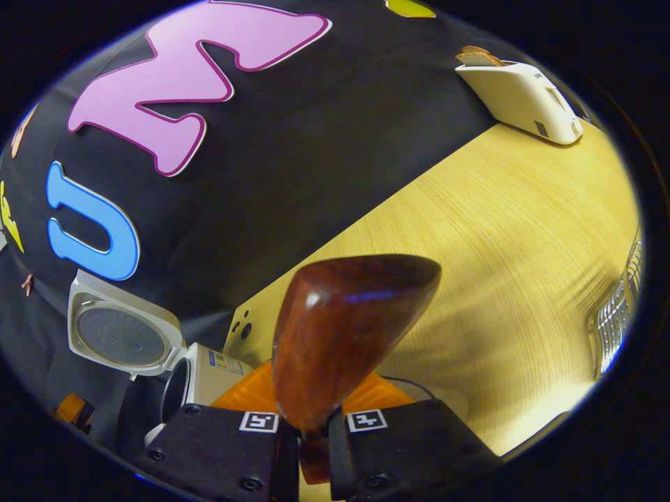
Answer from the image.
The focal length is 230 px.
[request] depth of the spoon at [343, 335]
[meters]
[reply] 0.049 m, roughly.
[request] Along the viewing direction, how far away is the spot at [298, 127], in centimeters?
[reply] 25.8 cm, roughly.
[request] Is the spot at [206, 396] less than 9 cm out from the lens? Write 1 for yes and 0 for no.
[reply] 0
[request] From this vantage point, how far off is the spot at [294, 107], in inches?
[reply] The camera is 9.2 in from the spot at [294, 107].
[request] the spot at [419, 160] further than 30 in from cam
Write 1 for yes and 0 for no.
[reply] 0
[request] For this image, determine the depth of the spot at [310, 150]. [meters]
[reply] The camera is 0.291 m from the spot at [310, 150].
